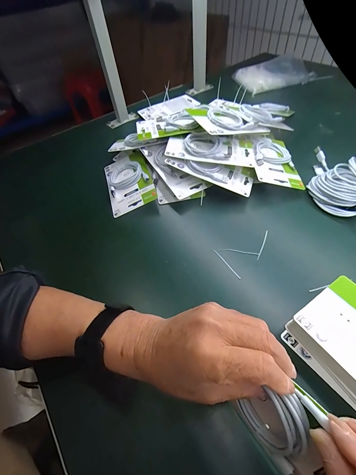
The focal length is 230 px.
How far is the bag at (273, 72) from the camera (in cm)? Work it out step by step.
Opposite edges: (234, 80), (304, 64)
Physical size ~ 23.9 cm
Apparent size = sqrt((304 - 234)**2 + (80 - 64)**2) = 72 px
Distance from the camera = focal length * physical size / apparent size = 230 * 23.9 / 72 = 76.3 cm
